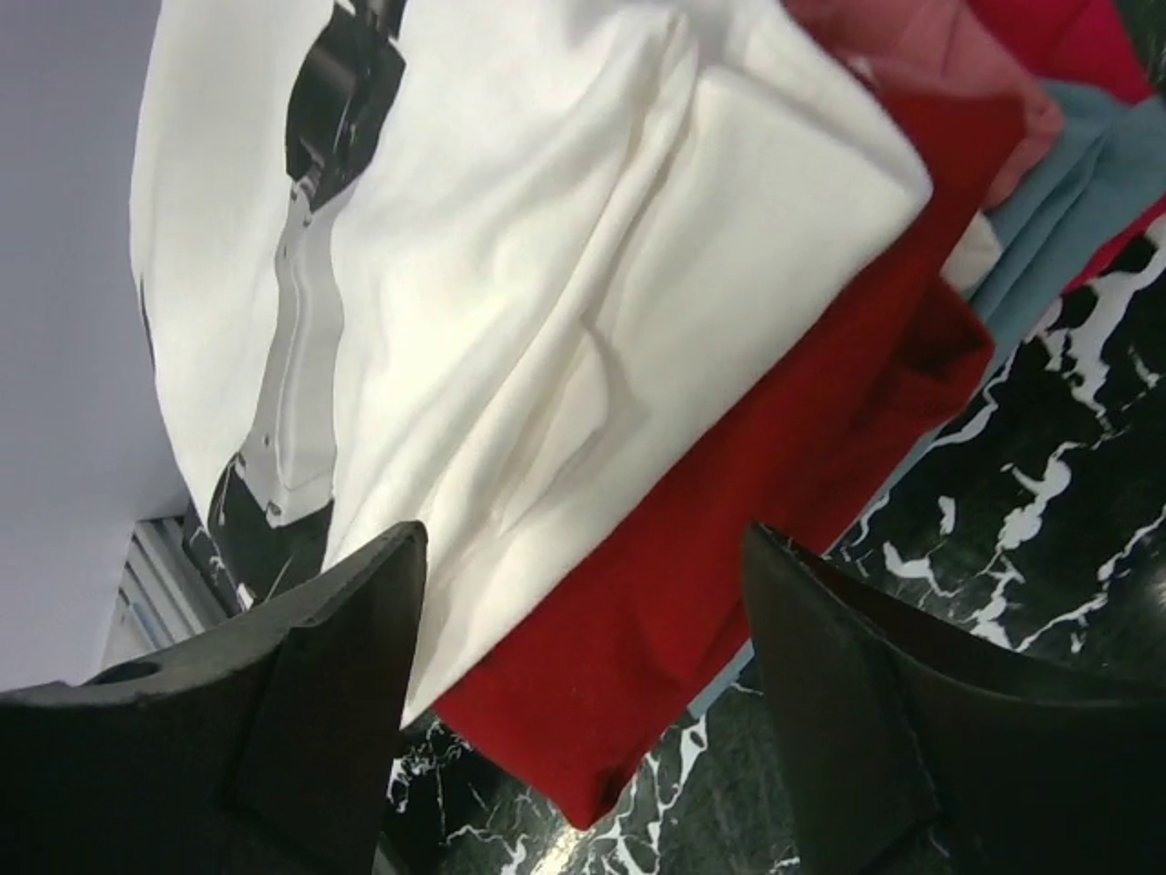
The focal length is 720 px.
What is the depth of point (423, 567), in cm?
14.3
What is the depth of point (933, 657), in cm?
7.7
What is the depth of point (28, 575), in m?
0.526
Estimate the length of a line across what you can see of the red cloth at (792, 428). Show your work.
Actual span ≈ 19.5 cm
Endpoints: (530, 782), (1023, 117)
Span in the image = √((1023 − 530)² + (782 − 117)²) = 828 px
